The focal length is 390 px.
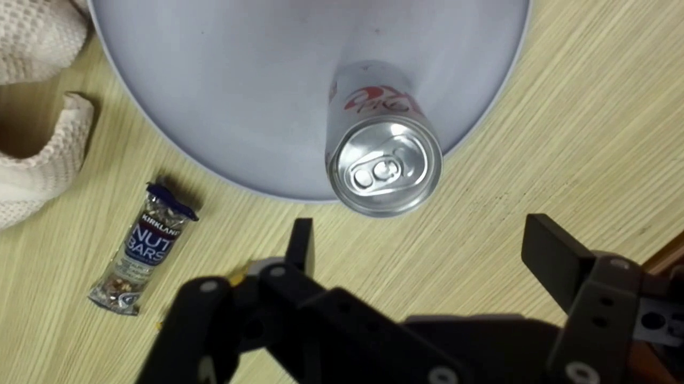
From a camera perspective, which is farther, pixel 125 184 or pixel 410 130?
pixel 125 184

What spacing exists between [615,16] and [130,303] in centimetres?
43.2

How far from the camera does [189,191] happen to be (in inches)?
12.31

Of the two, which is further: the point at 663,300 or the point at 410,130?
the point at 410,130

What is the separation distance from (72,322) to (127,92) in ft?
0.858

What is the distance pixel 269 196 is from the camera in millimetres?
295

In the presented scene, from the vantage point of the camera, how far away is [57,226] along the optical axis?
1.082 ft

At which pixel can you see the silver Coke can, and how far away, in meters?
(382, 165), 0.182 meters

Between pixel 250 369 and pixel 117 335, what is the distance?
136 millimetres

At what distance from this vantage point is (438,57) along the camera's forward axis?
0.259 m

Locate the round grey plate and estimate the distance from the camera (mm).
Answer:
[230, 101], 275 mm

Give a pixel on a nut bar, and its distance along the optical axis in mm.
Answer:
[141,251], 315 mm

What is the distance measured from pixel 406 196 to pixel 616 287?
0.335 feet

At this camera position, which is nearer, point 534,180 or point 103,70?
point 103,70

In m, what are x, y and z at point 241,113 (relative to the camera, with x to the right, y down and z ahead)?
(-0.075, -0.053, 0.279)

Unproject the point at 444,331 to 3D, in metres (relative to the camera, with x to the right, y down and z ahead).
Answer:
(0.023, 0.033, 0.089)

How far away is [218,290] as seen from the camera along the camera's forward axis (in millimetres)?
103

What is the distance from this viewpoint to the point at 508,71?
0.253 m

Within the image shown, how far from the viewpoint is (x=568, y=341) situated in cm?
7.6

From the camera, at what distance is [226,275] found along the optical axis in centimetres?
35.1
